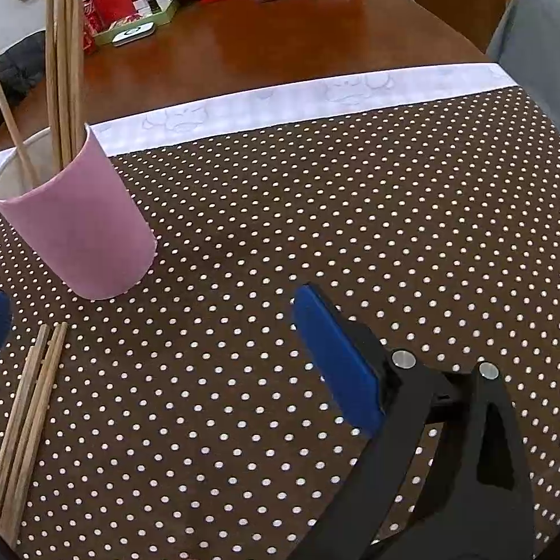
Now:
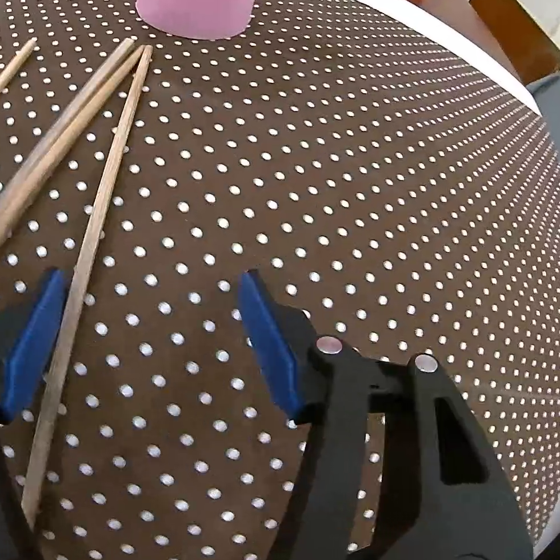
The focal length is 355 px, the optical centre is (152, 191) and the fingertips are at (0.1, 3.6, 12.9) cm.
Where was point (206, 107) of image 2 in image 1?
[123, 373]
